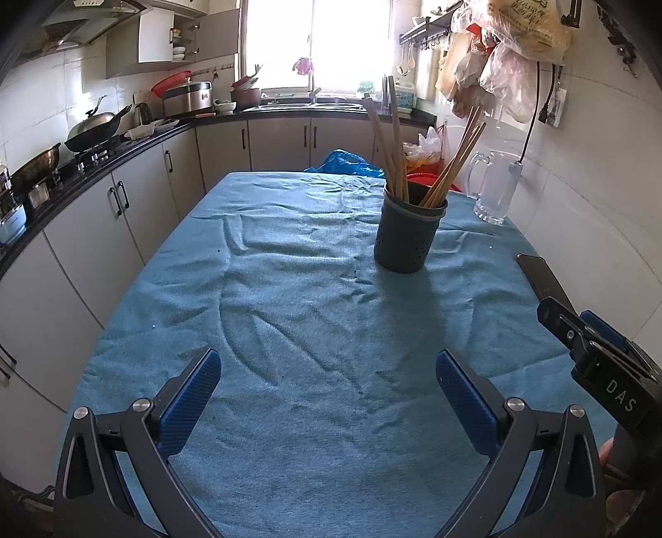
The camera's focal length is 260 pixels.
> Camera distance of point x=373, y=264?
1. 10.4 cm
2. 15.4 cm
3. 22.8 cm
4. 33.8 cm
4
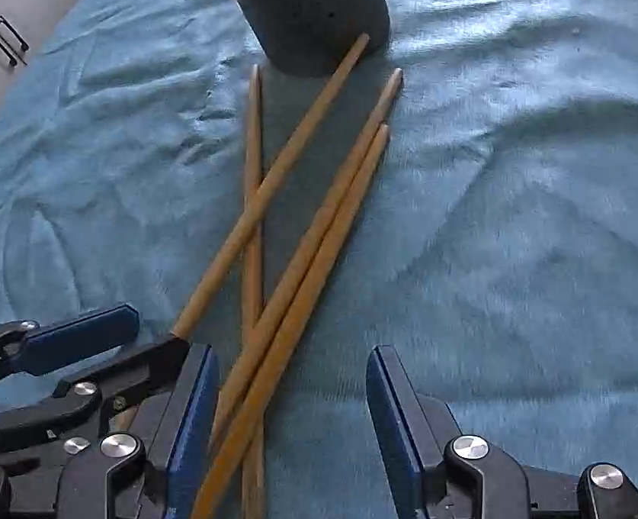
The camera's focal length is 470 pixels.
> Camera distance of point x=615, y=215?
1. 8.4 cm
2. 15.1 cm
2
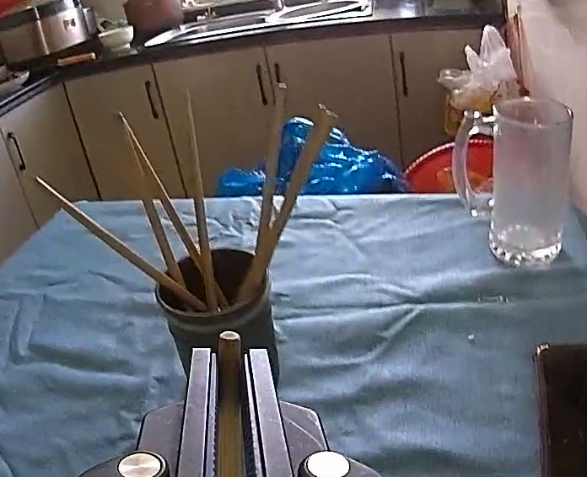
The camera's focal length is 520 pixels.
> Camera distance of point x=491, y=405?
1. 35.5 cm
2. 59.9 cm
1
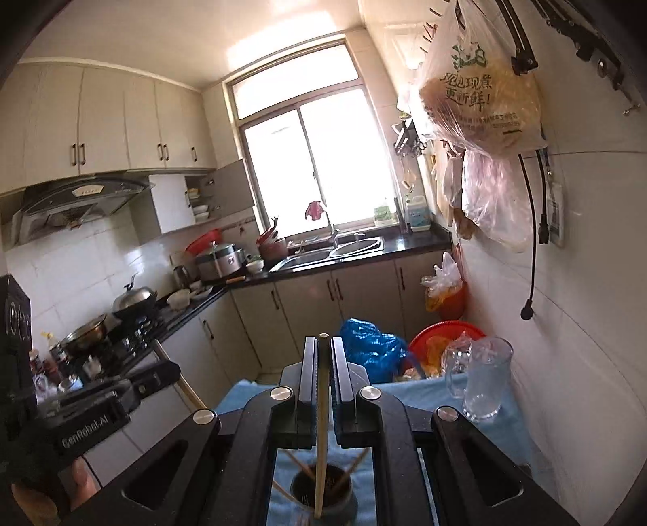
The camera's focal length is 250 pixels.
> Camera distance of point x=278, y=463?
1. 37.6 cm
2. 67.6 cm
1
